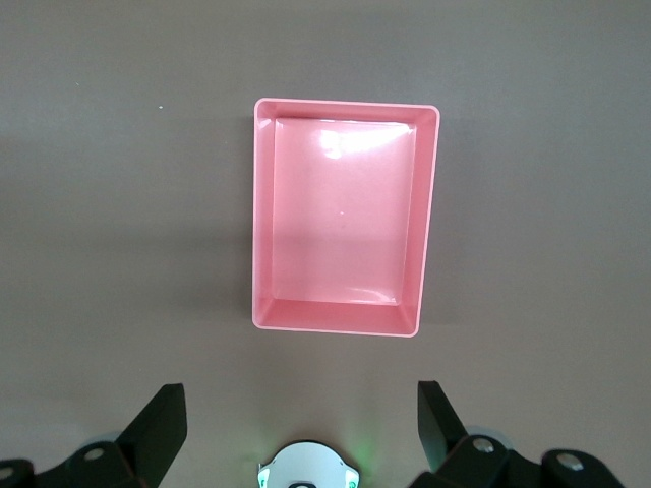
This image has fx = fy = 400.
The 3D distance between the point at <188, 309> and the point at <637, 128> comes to 77.0 centimeters.
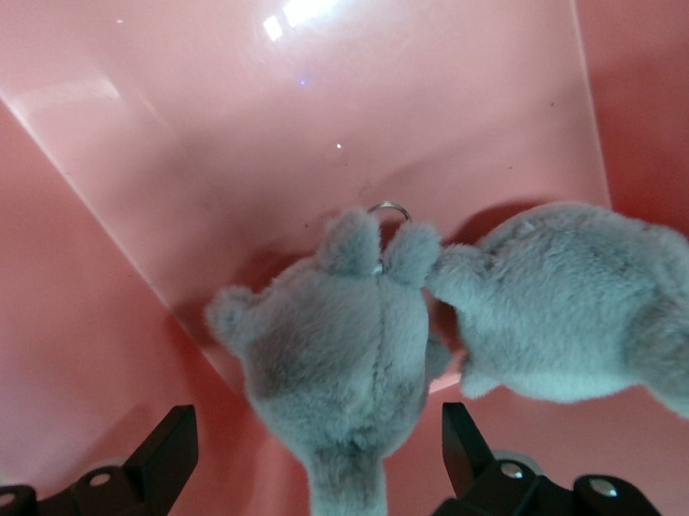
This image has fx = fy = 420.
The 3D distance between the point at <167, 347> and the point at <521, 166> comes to 18.6 centimeters.
